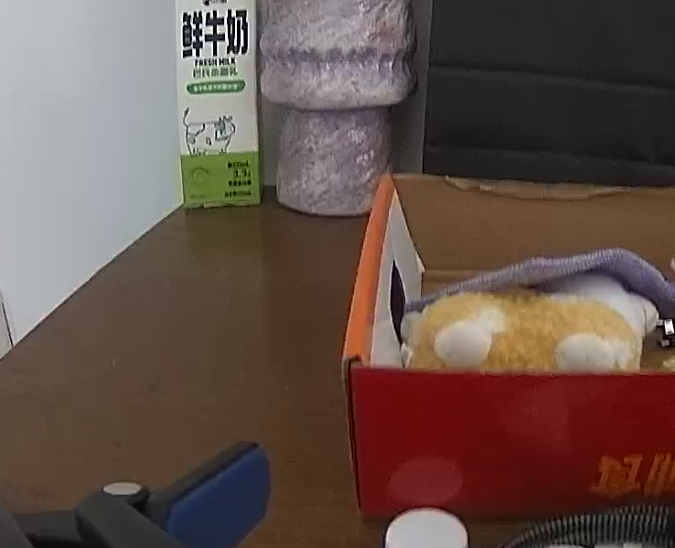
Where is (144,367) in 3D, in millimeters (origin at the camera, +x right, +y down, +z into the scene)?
(-107, 50, 363)

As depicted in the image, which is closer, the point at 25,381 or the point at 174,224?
the point at 25,381

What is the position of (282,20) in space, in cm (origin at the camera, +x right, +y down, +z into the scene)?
(-5.0, -20.0, 52.0)

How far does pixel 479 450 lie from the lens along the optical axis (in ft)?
0.739

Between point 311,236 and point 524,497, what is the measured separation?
335 millimetres

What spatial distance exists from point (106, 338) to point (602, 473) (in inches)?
11.45

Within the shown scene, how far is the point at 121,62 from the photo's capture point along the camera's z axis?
0.687m

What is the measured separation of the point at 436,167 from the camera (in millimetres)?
540

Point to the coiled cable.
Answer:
(585, 534)

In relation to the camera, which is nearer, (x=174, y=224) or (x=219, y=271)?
(x=219, y=271)

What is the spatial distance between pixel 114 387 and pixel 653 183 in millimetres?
422

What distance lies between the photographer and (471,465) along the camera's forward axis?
229mm

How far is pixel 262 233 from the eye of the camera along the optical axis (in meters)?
0.546

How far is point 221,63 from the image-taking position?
56.5 centimetres

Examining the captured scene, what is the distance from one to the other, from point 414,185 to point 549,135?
0.156 m

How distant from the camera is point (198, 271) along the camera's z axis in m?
0.483

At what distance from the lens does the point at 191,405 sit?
329 mm

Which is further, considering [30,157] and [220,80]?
[30,157]
